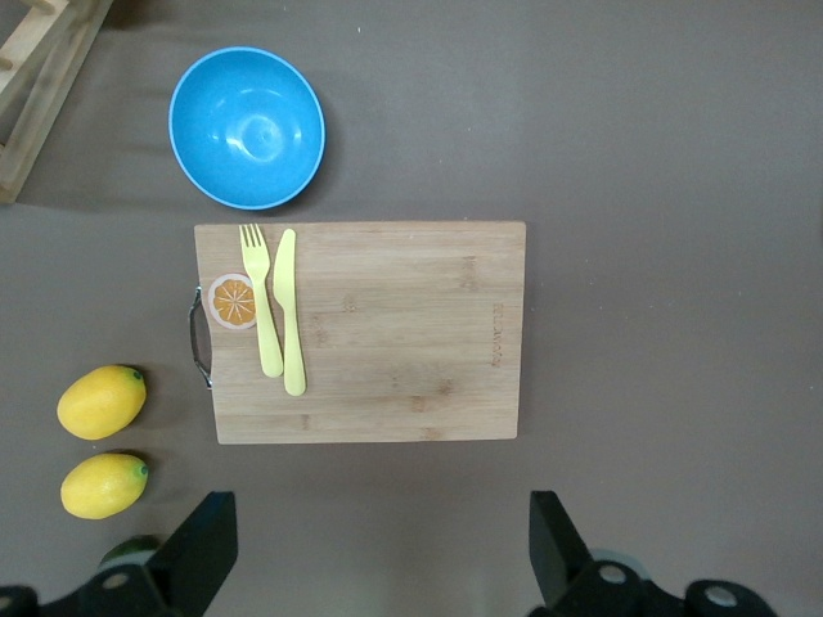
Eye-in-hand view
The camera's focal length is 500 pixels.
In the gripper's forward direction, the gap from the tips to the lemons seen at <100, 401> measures 12 inches.
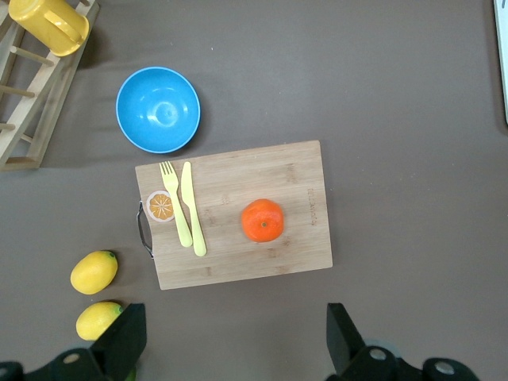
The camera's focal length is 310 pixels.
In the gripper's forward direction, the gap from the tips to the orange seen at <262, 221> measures 13 inches.
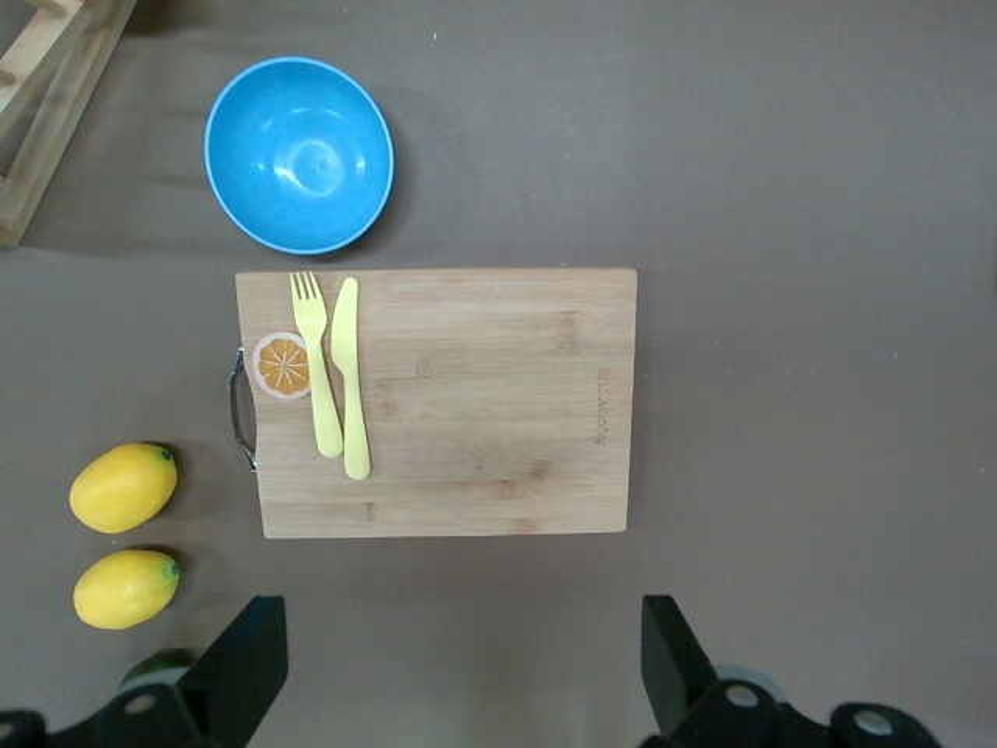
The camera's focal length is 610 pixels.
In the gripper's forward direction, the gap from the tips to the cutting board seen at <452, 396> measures 14 inches.
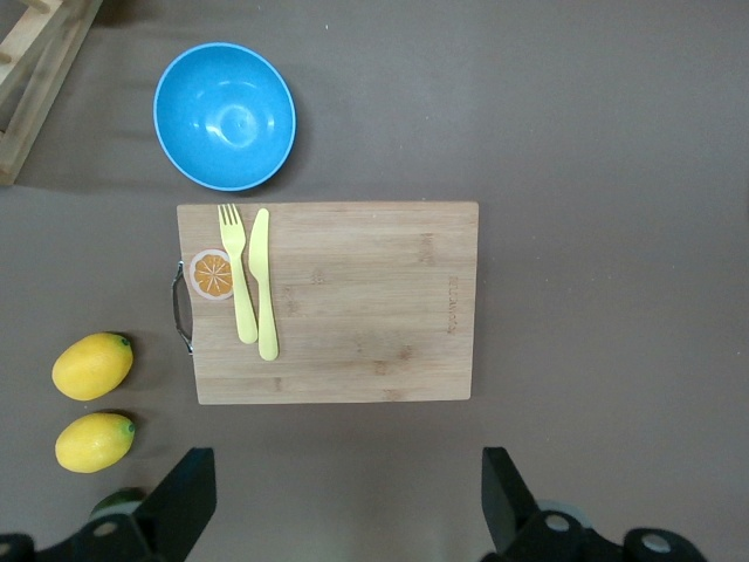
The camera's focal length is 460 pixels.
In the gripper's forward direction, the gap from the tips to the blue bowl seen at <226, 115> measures 13 inches.
